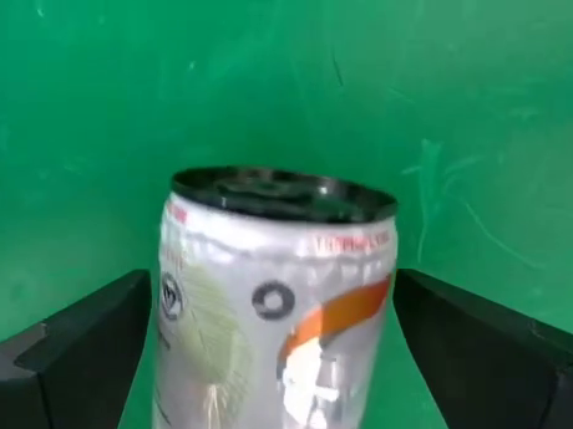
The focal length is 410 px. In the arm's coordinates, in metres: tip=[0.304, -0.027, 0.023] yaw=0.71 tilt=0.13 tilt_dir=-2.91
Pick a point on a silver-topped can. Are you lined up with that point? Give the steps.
Silver-topped can: pixel (278, 236)
Going straight down, the gripper lands at: (285, 293)
Offset right in the picture ≈ -0.002 m
Offset up in the picture ≈ 0.023 m
Picture right, in the arm's axes = (cos(yaw), sin(yaw)) = (cos(0.71), sin(0.71)) = (0.758, 0.652)
Picture up, in the arm's axes = (-sin(yaw), cos(yaw)) = (-0.652, 0.758)
Move = offset right * picture right + offset up * picture up = -0.002 * (0.758, 0.652) + 0.023 * (-0.652, 0.758) = (-0.017, 0.016) m
Goal = tip + move = (0.304, -0.027) + (-0.017, 0.016) = (0.287, -0.011) m
Distance to move = sqrt((-0.017)^2 + 0.016^2) = 0.023 m
Lined up (within 0.02 m)? 0.023 >= 0.02, so no
